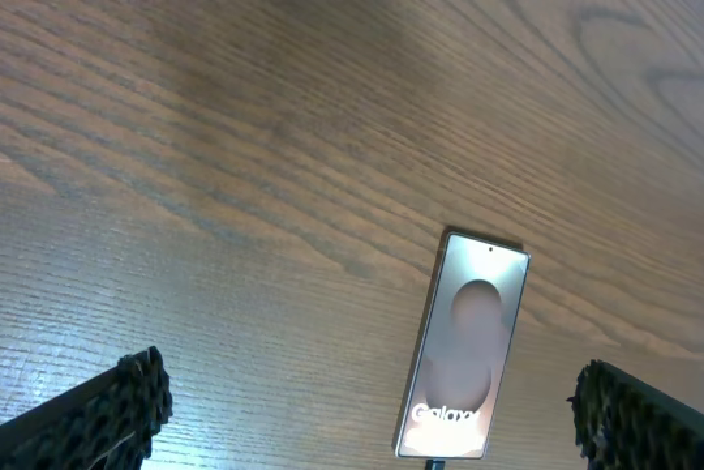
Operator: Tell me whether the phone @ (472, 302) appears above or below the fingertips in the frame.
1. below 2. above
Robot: 2
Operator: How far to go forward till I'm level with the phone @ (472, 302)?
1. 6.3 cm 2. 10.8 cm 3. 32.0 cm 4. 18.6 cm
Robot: 4
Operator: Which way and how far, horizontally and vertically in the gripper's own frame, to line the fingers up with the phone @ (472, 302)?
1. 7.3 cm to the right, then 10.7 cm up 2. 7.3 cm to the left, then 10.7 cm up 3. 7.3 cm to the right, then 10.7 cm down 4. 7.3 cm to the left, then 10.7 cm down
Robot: 3
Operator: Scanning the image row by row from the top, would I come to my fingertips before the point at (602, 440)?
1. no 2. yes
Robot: 2
